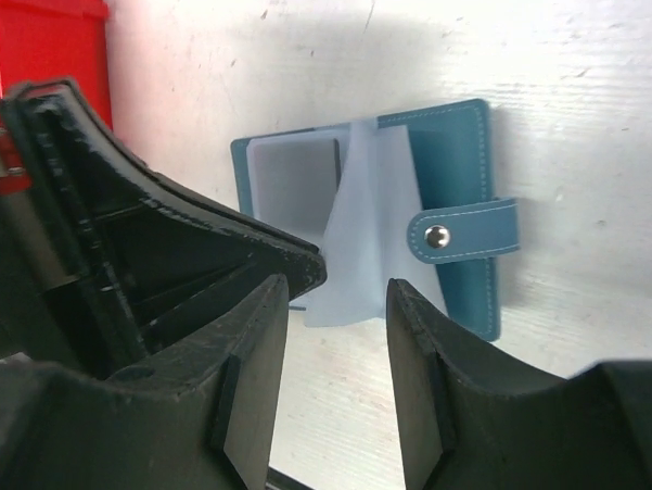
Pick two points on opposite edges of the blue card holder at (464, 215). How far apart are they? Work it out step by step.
True size ~ 4.6 cm
Edge pixels: (407, 235), (515, 207)
Size in the image = sqrt((515 - 407)**2 + (235 - 207)**2) = 112 px
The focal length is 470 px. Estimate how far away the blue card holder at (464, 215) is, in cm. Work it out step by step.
Depth = focal length * true size / size in the image = 470 * 4.6 / 112 = 19.3 cm
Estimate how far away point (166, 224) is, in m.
0.15
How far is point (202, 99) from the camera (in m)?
0.29
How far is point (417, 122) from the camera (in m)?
0.22
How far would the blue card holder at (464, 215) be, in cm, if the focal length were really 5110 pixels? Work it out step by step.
Depth = focal length * true size / size in the image = 5110 * 4.6 / 112 = 209.9 cm
